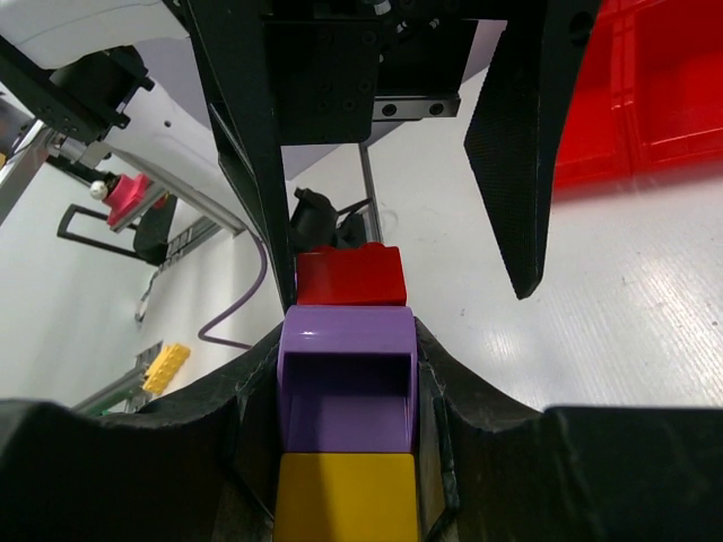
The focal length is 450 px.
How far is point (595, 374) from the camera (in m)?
0.379
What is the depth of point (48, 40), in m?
0.325
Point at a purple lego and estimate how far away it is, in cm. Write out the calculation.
Location: (347, 358)
Edge pixels: (347, 307), (347, 452)
Span in pixels = 452 - 307 = 145 px
Actual span ≈ 3.5 cm
Distance = focal length · actual span / span in pixels = 450 · 3.5 / 145 = 10.9 cm
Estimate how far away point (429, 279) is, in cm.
54.4
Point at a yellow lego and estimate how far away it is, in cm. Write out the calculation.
Location: (337, 497)
Edge pixels: (277, 497), (415, 497)
Span in pixels = 415 - 277 = 138 px
Actual span ≈ 3.0 cm
Distance = focal length · actual span / span in pixels = 450 · 3.0 / 138 = 9.8 cm
